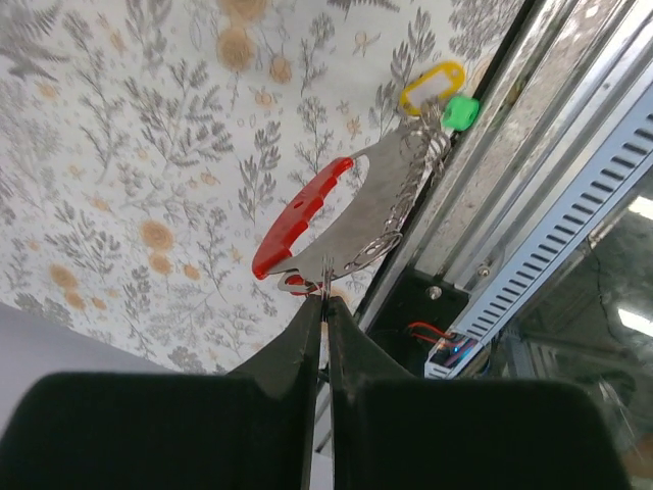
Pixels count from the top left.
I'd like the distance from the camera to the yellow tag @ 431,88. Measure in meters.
Approximately 0.286 meters.
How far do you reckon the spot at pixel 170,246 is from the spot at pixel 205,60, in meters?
Approximately 0.206 meters.
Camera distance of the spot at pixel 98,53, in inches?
Approximately 12.8 inches.
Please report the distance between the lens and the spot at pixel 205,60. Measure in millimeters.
Approximately 311 millimeters.
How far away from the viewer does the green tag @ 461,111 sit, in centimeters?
Approximately 27.9 centimeters.
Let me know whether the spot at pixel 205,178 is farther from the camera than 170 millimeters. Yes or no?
Yes.
